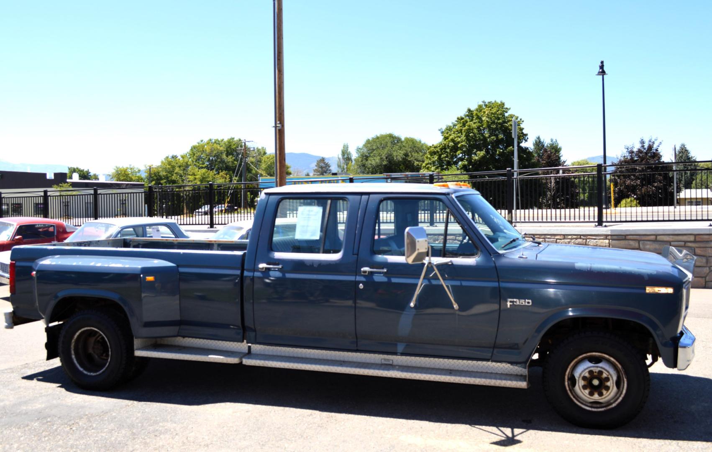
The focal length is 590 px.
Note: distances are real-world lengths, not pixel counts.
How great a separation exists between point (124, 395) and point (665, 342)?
486 cm

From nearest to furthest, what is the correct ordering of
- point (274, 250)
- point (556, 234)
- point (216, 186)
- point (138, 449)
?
1. point (138, 449)
2. point (274, 250)
3. point (556, 234)
4. point (216, 186)

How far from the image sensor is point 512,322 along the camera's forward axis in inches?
187

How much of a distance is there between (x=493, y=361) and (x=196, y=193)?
592 inches

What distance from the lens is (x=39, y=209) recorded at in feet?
84.0

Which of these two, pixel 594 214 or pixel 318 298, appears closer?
pixel 318 298

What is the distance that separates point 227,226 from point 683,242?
8852 millimetres

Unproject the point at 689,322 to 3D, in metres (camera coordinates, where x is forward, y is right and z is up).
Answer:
(8.69, 4.93, -1.43)

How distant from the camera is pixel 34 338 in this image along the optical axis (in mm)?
8414

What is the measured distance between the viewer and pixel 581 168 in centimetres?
1294

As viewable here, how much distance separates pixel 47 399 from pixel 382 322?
10.9ft

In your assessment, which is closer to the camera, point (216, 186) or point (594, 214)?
point (594, 214)

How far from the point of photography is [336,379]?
6305 millimetres

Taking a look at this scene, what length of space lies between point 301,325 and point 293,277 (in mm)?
436

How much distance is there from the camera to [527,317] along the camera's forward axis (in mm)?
4723

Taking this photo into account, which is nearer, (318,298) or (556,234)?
(318,298)

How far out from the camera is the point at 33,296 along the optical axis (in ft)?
19.5

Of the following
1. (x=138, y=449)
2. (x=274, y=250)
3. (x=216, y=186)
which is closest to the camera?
(x=138, y=449)

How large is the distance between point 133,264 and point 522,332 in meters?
3.60

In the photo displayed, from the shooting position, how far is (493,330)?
480cm

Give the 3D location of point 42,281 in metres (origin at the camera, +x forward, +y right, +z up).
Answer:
(5.81, -3.10, -0.55)

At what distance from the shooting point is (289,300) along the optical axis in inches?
207

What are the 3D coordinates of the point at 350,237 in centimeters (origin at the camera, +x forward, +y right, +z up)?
(525, -5, -10)
